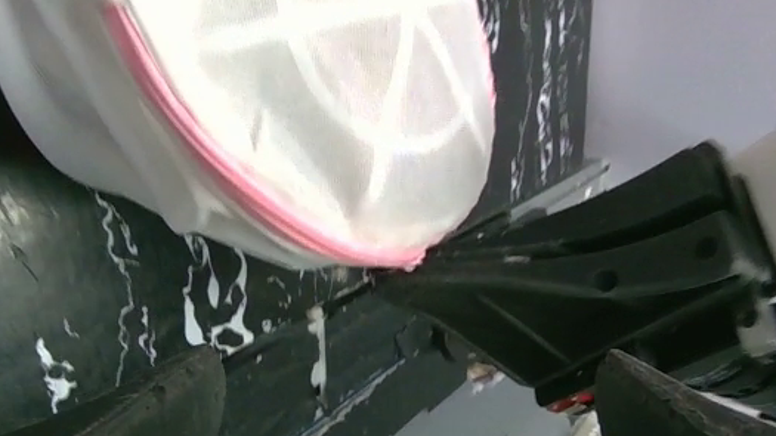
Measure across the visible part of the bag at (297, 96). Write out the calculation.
Real span ~ 15.7 cm
Edge pixels: (6, 96), (492, 96)
Apparent span = 492 - 6 = 486 px
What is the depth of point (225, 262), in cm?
30.2
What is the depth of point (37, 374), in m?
0.236
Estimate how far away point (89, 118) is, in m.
0.172
